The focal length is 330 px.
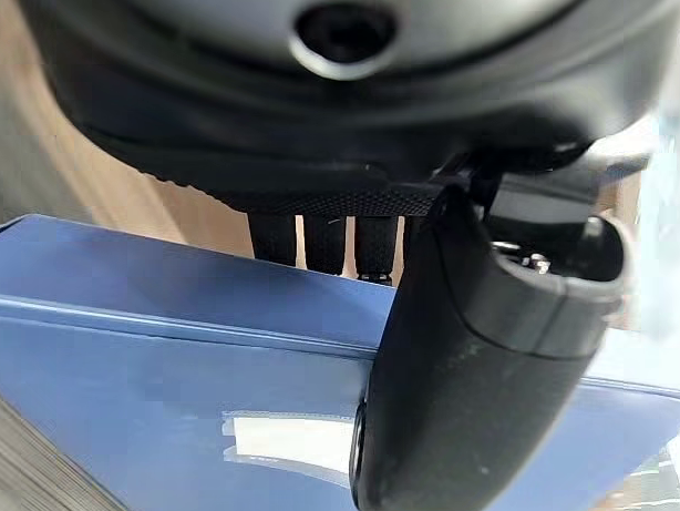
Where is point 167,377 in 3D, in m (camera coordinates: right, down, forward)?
(-0.053, 0.037, 0.104)

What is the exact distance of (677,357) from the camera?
122 millimetres

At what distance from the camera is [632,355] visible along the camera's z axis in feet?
0.388

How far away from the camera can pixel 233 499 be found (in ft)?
0.472

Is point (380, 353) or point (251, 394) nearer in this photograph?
point (380, 353)

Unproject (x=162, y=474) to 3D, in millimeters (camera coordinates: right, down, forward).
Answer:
(-72, 88, 135)

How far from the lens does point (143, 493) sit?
0.144 meters

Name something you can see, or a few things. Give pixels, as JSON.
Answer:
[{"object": "blue cover", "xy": [153, 360]}]

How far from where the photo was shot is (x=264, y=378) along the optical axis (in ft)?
0.317

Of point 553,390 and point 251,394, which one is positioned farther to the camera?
point 251,394

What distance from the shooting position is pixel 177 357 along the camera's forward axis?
100 mm

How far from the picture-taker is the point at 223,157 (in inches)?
2.62

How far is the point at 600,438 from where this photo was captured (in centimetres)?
11.9

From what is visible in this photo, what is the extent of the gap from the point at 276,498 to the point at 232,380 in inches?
3.00

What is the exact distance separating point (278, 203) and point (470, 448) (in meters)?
0.072

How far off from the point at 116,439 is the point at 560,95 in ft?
0.536

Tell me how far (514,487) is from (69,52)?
0.644 ft

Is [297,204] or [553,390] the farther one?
[297,204]
